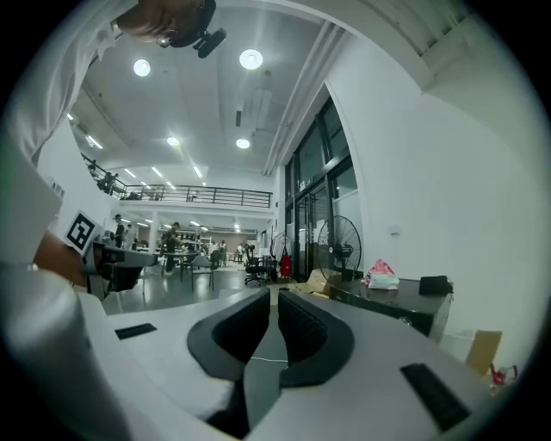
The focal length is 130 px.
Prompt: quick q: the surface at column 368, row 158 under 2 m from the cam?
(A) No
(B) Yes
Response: B

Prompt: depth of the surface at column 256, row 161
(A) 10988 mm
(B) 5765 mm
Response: B

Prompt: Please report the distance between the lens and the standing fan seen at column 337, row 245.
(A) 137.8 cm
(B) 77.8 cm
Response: A

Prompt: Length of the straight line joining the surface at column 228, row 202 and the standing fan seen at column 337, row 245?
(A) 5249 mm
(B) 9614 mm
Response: A

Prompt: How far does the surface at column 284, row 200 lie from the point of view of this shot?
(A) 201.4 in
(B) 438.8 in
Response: A

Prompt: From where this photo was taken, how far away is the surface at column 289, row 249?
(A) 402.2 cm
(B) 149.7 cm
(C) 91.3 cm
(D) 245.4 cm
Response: A

